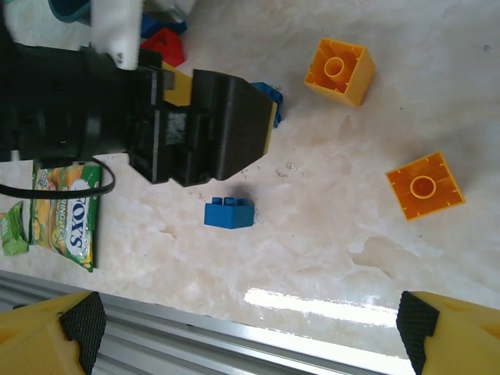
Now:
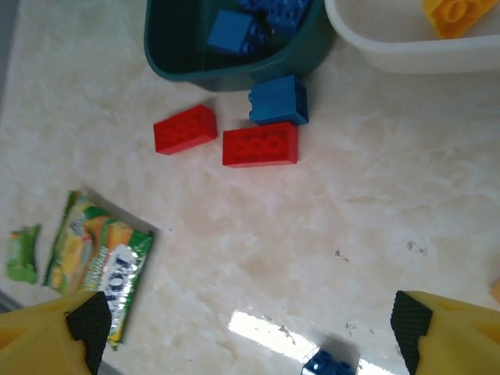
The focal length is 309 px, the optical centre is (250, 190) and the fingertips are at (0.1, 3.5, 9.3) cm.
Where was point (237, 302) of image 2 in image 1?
[168, 193]
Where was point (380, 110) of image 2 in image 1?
out of view
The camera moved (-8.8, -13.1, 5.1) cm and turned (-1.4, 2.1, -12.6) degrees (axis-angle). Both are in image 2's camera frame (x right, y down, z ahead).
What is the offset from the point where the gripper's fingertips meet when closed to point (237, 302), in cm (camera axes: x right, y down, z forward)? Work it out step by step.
Same point in image 1: (168, 193)
Lens distortion: small
Corrected for the turn = (168, 193) rotated by (1.4, -2.1, 12.6) degrees = (158, 166)
Disparity in y = 166 - 302 = -136 px
Pixels from centre = 166 - 190 = -24 px
Depth = (focal length * move down - pixels from centre * move ahead) / disparity = (309 * (-13.1) - (-24) * 5.1) / (-136) = (-4047.9 - (-122.4)) / (-136) = -3925.5 / (-136) = 28.9 cm
Right of the camera = (x - centre x) * depth / focal length = (237 - 250) * 28.9 / 309 = -1.2 cm
Down from the camera = (y - centre y) * depth / focal length = (302 - 190) * 28.9 / 309 = 10.5 cm
From the fingertips = (right, down, depth) - fingertips = (-1.2, 10.5, 28.9) - (0.1, 3.5, 9.3) = (-1.3, 7.0, 19.6) cm
Is that point where the fingertips would close? no
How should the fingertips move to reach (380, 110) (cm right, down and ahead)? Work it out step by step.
Same point in image 1: out of view, so can't triangulate
Depth by eye ~ 23.7 cm
Right of the camera = (x - centre x) * depth / focal length = (380 - 250) * 23.7 / 309 = 10.0 cm
Down from the camera = (y - centre y) * depth / focal length = (110 - 190) * 23.7 / 309 = -6.1 cm
From the fingertips = (right, down, depth) - fingertips = (10.0, -6.1, 23.7) - (0.1, 3.5, 9.3) = (9.9, -9.6, 14.4) cm
Is that point where the fingertips would close? no
